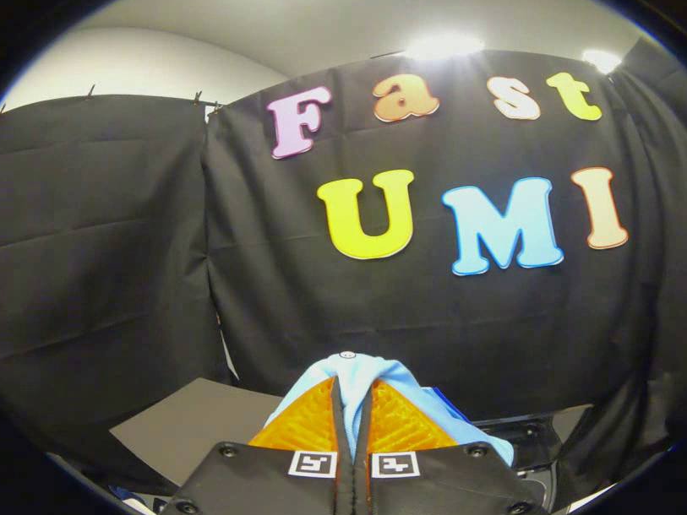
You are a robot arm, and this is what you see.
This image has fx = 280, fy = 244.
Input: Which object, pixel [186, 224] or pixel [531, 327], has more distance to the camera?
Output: Pixel [186, 224]
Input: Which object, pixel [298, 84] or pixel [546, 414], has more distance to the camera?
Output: Pixel [298, 84]
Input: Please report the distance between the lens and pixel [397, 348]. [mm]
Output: Approximately 867 mm
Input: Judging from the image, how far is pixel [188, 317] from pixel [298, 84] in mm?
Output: Approximately 1124 mm
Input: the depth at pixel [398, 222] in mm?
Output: Approximately 847 mm
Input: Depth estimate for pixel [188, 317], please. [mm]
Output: Approximately 869 mm
